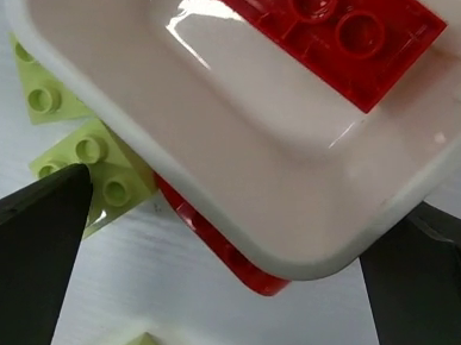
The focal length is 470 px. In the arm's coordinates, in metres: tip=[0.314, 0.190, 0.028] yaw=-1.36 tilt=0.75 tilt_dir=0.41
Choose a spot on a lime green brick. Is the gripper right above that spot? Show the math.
Lime green brick: pixel (123, 179)
Where the gripper would land: (226, 166)
Error right in the image: about -0.028 m
Error up in the image: about 0.000 m
Image right, in the arm's axes = (cos(yaw), sin(yaw)) = (cos(-1.36), sin(-1.36)) = (0.209, -0.978)
Image up, in the arm's axes = (-sin(yaw), cos(yaw)) = (0.978, 0.209)
Move = error right * image right + error up * image up = -0.028 * (0.209, -0.978) + 0.000 * (0.978, 0.209) = (-0.006, 0.027) m
New position = tip + move = (0.314, 0.190) + (-0.006, 0.027) = (0.308, 0.217) m
Distance to move = sqrt((-0.006)^2 + 0.027^2) = 0.028 m
Lined up (within 0.02 m)? 0.028 >= 0.02, so no
